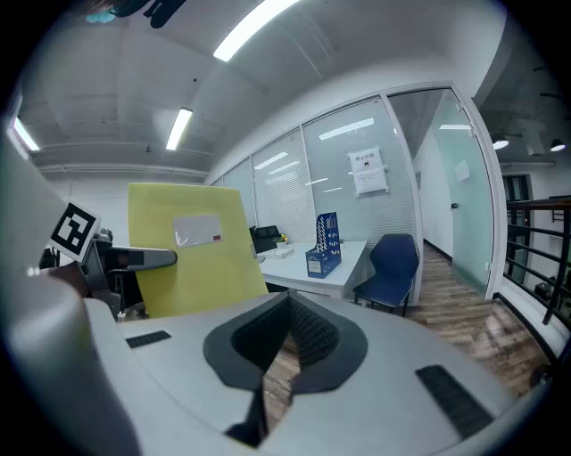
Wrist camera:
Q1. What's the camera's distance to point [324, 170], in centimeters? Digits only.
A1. 149.0

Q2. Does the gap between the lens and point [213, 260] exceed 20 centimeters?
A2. Yes

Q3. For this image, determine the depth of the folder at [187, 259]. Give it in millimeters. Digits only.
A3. 205

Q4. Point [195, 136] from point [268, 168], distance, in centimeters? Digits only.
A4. 266.4

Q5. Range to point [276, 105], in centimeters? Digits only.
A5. 181.4

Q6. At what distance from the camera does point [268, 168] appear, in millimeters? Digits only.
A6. 2021

